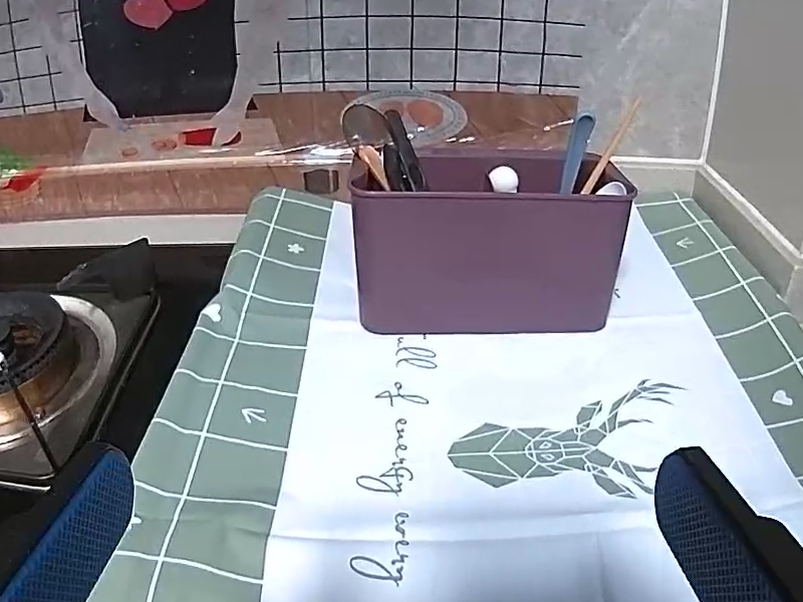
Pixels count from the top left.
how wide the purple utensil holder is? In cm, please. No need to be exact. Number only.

18

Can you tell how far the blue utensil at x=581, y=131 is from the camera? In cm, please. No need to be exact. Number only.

40

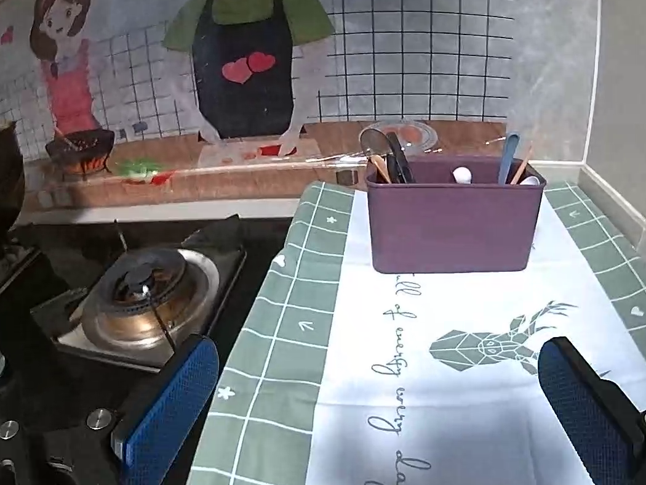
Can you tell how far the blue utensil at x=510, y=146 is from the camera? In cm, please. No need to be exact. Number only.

38

